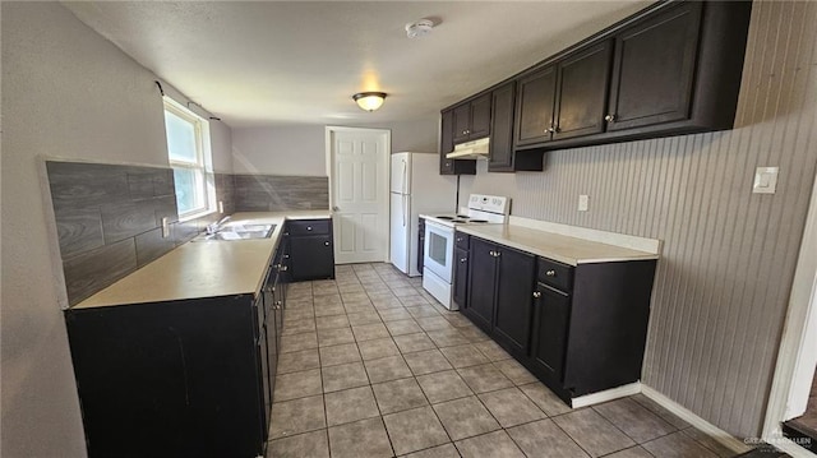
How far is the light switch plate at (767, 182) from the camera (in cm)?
150.2
